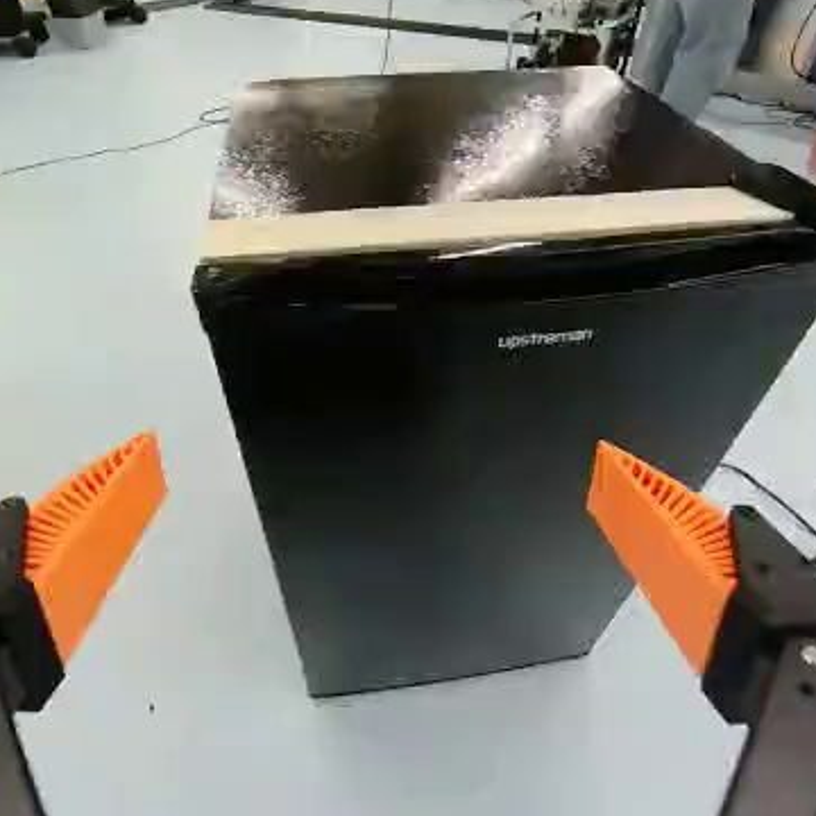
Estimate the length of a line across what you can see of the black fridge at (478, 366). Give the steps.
Actual size ≈ 45.6 cm
Opposite edges: (227, 398), (810, 325)
Size in pixels = sqrt((810 - 227)^2 + (398 - 325)^2) = 588 px
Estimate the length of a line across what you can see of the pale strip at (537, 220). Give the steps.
Actual size ≈ 42.4 cm
Opposite edges: (204, 240), (774, 206)
Size in pixels = sqrt((774 - 204)^2 + (240 - 206)^2) = 571 px
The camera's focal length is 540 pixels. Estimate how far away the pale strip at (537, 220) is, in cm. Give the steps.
Depth = focal length * actual size / size in pixels = 540 * 42.4 / 571 = 40.1 cm
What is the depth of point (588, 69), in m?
0.659
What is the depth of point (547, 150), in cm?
48.6
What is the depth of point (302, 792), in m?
0.769
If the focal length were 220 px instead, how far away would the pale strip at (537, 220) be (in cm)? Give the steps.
Depth = focal length * actual size / size in pixels = 220 * 42.4 / 571 = 16.3 cm
